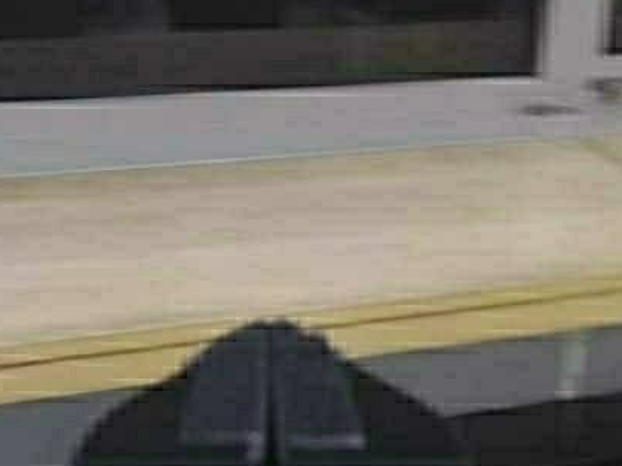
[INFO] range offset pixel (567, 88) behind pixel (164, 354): 0.83 m
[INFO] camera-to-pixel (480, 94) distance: 2.07 m
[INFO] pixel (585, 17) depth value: 2.08 m
